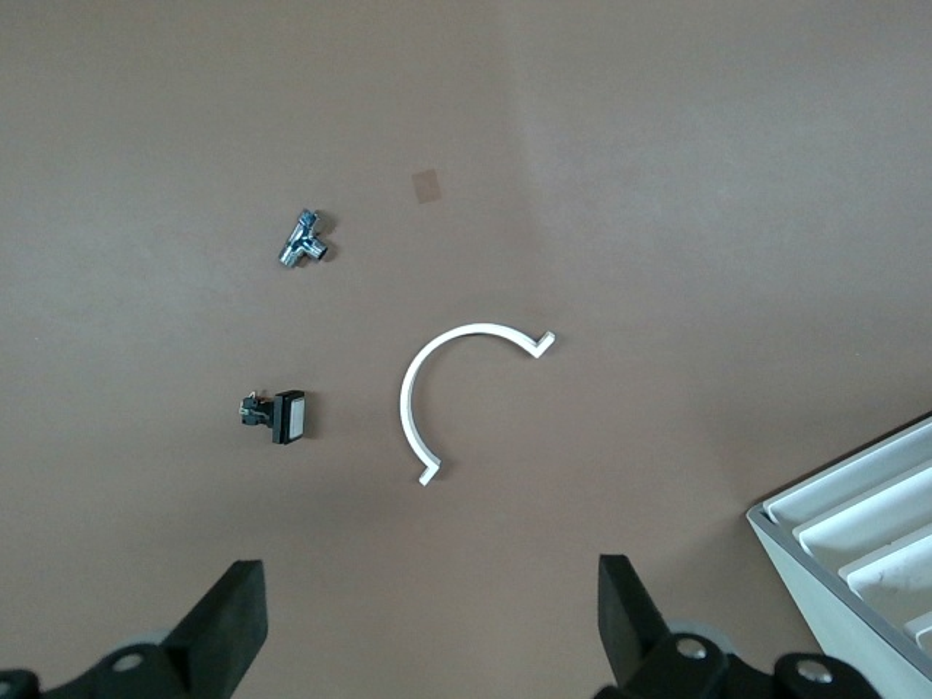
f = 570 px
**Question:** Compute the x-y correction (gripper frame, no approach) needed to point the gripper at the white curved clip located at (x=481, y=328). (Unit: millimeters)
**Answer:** Go 20 mm to the right and 55 mm up.

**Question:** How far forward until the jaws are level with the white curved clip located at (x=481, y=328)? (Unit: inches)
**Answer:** Close to 15.6 in.

